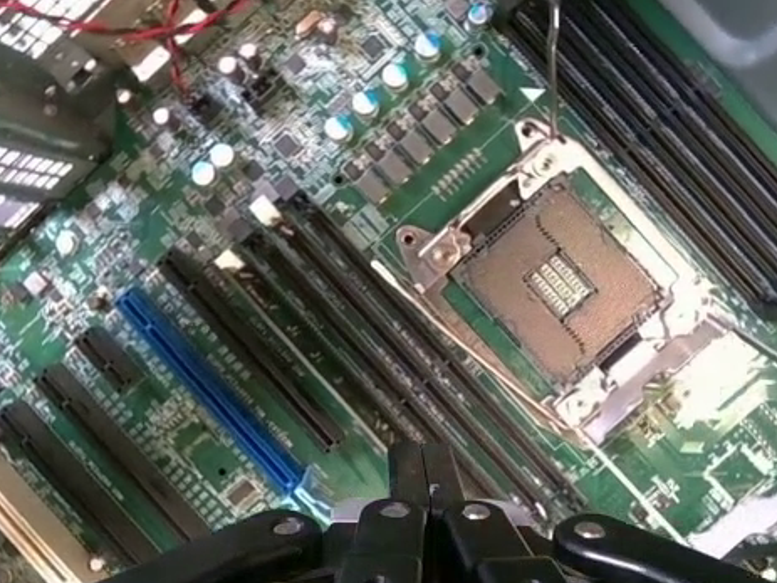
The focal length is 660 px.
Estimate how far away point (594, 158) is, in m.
0.232
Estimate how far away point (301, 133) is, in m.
0.236
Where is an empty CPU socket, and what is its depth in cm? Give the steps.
Pixel: (559, 278)
Edge pixels: (502, 222), (614, 346)
Apparent size = sqrt((614 - 502)**2 + (346 - 222)**2) = 167 px
True size ~ 5.9 cm
Depth = focal length * true size / apparent size = 660 * 5.9 / 167 = 23.3 cm
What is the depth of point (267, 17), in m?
0.236
